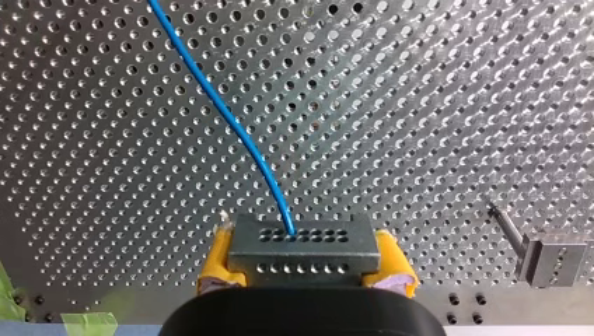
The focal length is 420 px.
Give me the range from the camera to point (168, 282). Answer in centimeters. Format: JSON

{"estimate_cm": 50.0}

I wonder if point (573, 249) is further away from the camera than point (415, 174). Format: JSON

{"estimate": false}

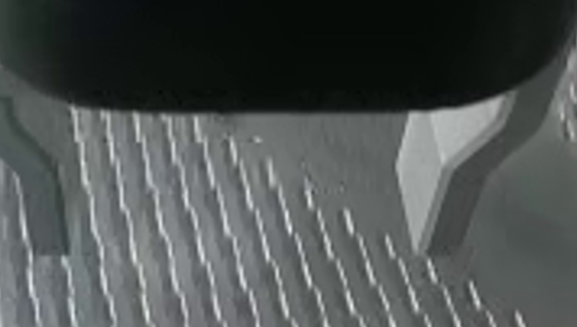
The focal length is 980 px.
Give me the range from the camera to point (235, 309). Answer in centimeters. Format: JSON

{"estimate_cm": 38.0}

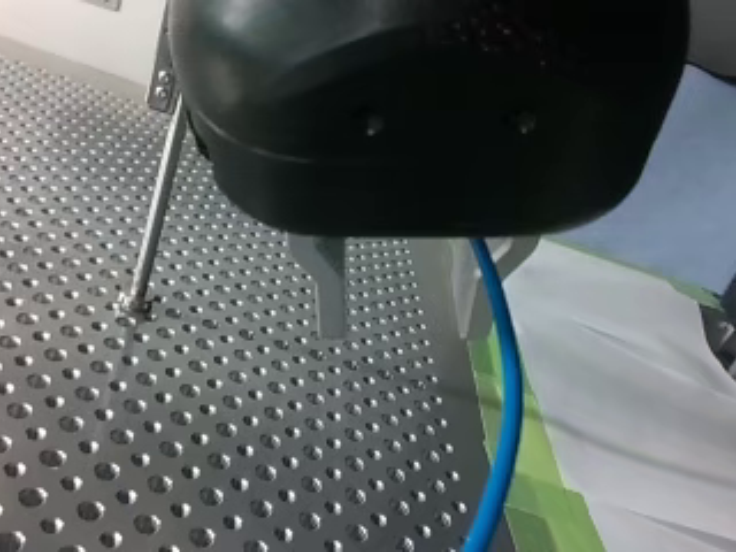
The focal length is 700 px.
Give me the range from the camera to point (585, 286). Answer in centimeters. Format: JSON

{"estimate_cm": 66.7}

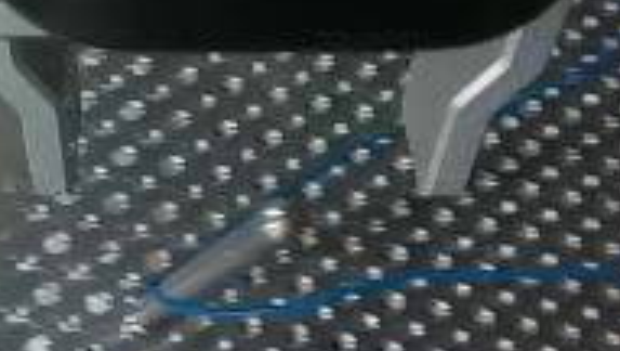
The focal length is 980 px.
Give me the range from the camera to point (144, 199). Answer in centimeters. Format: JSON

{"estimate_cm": 38.9}

